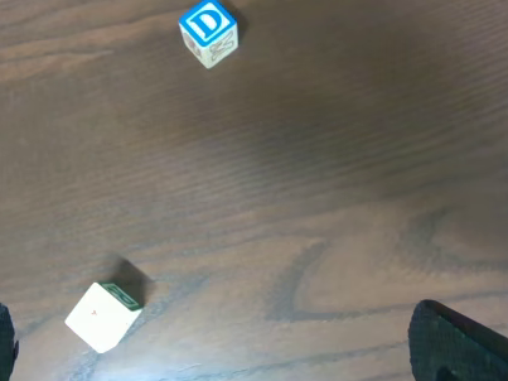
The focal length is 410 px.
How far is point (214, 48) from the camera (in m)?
0.281
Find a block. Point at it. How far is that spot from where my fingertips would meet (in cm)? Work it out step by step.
Where the fingertips would meet: pixel (204, 335), depth ~ 9.5 cm
Block: pixel (207, 24), depth ~ 27.6 cm
Forward = object depth - fingertip depth = 27.6 - 9.5 = 18.1 cm
Right of the fingertips ~ 0.1 cm
Down from the fingertips ~ -14.3 cm
Straight-line distance = sqrt(forward**2 + right**2 + down**2) = sqrt(18.1**2 + 0.1**2 + (-14.3)**2) = 23.1 cm
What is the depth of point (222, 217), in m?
0.277
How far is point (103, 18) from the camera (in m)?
0.321
